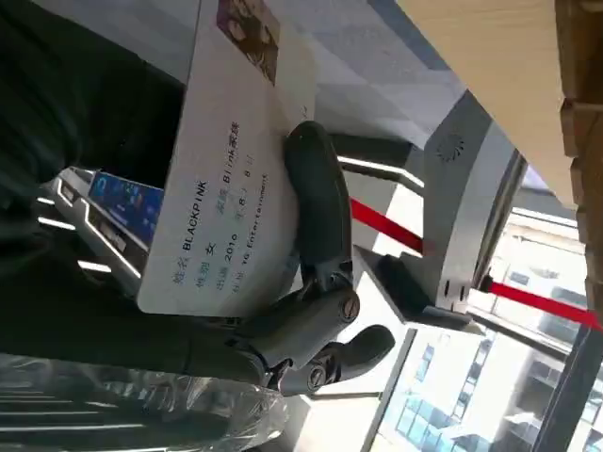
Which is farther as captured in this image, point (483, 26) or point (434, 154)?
point (434, 154)

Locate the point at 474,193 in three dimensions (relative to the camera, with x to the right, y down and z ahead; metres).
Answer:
(0.536, -0.101, 1.232)

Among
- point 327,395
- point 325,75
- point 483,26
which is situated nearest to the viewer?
point 483,26

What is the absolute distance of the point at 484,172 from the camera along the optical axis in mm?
1238

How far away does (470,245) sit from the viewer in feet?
4.17

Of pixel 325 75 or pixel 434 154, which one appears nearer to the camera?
pixel 434 154

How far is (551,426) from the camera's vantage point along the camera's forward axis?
2745 mm

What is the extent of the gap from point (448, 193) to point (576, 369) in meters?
2.40

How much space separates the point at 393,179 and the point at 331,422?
197.4cm

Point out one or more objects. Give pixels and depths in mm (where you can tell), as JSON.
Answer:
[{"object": "white card", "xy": [224, 179]}, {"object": "stand", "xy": [454, 189], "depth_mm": 1197}]

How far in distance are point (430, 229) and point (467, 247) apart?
150 mm

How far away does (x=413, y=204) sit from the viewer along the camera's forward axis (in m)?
3.09

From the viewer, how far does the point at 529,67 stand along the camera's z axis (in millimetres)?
250

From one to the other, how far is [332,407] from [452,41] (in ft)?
10.88

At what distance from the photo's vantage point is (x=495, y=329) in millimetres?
3252

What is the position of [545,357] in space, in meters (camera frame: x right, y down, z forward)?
(1.843, 0.995, 2.959)

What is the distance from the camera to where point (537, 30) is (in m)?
0.21

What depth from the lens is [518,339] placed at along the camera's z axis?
10.208 feet
